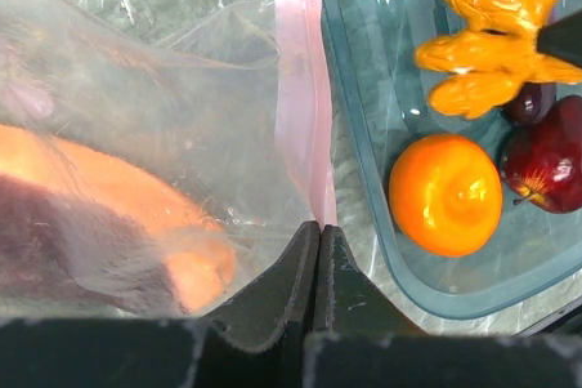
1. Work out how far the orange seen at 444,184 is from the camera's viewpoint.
33.1 cm.
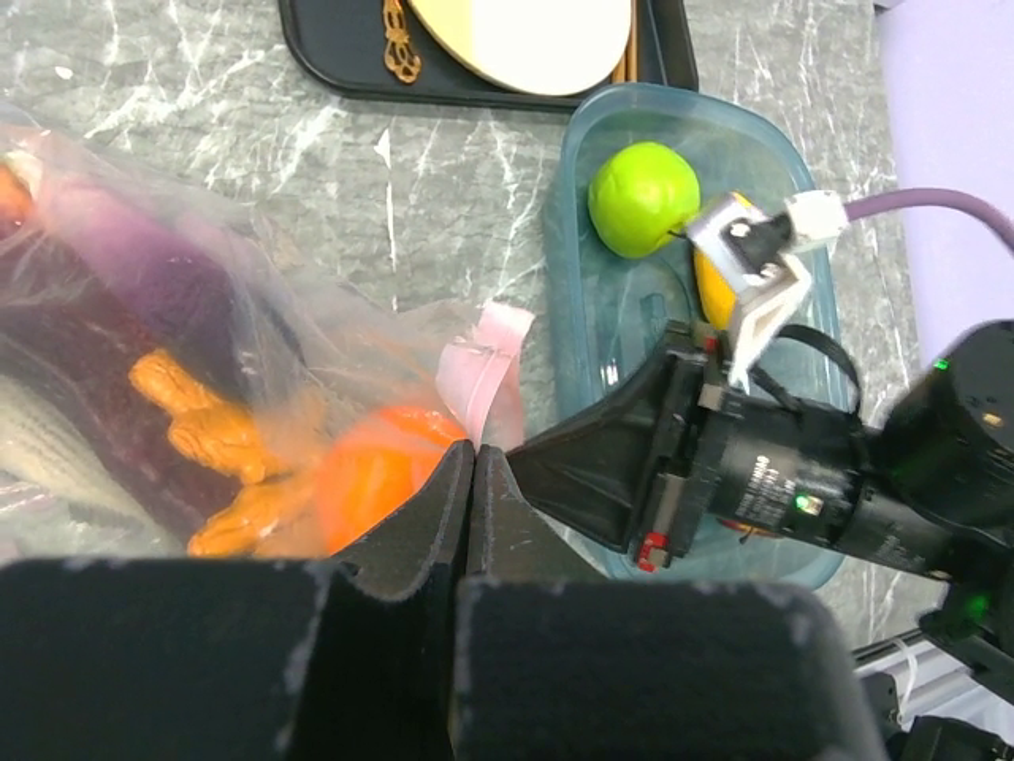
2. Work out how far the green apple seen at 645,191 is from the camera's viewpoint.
42.4 cm.
